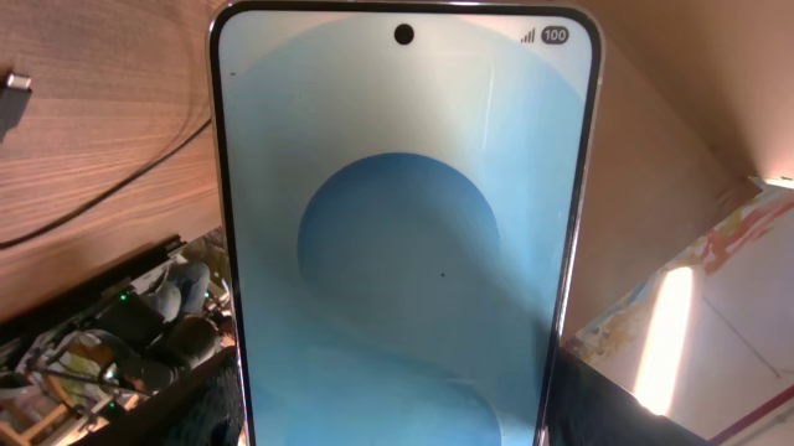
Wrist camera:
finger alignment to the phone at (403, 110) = 0.2 cm to the right; 5.9 cm up
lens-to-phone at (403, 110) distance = 7.1 cm
